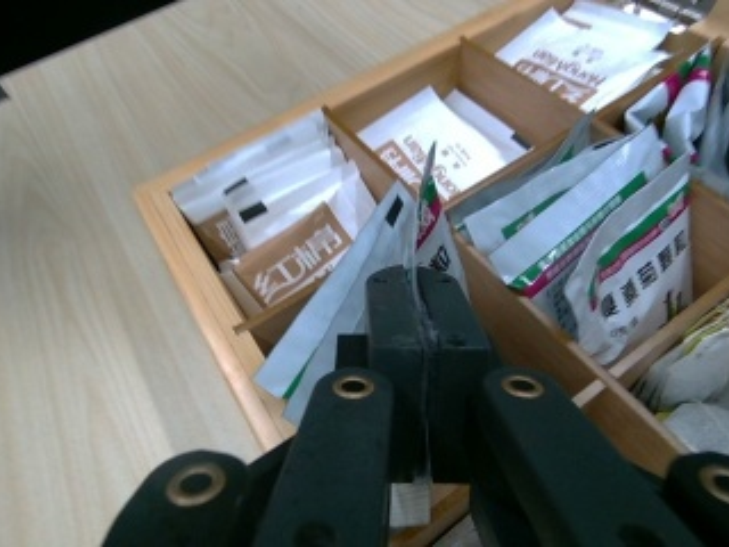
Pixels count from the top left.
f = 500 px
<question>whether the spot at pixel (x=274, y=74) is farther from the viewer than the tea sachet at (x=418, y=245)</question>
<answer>yep</answer>
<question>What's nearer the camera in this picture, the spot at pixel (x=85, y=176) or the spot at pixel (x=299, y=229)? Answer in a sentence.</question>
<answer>Of the spot at pixel (x=299, y=229) and the spot at pixel (x=85, y=176), the one nearer the lens is the spot at pixel (x=299, y=229).</answer>
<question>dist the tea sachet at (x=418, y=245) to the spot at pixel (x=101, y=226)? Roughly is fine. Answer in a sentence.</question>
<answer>The direct distance between the tea sachet at (x=418, y=245) and the spot at pixel (x=101, y=226) works out to 22 cm.</answer>
